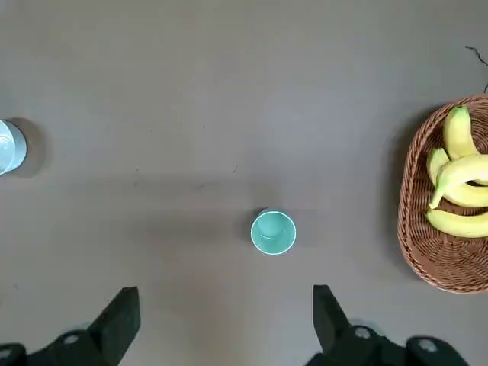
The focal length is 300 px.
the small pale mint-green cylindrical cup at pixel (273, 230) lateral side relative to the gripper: Right
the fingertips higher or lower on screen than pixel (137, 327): Higher
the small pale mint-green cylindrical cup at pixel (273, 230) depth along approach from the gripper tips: 409 millimetres
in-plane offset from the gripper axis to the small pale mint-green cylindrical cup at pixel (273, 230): Right: 62 millimetres, down: 83 millimetres
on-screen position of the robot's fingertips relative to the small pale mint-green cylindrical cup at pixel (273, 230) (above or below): Below
